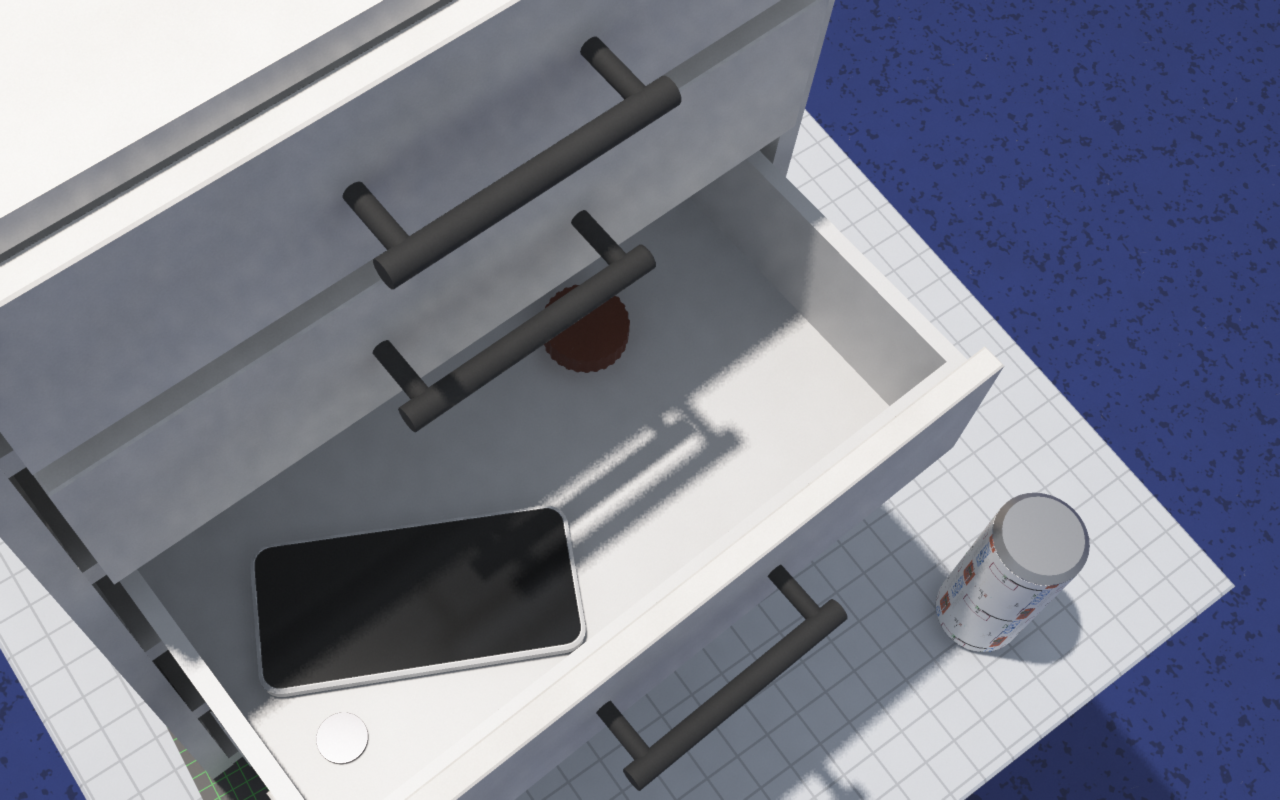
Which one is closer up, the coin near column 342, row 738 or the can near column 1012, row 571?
the coin

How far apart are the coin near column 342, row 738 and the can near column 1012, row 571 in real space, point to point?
36.7 centimeters

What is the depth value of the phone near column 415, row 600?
67.2 centimeters

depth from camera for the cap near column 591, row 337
73.0 centimeters

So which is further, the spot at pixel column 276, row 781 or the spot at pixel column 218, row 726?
the spot at pixel column 218, row 726

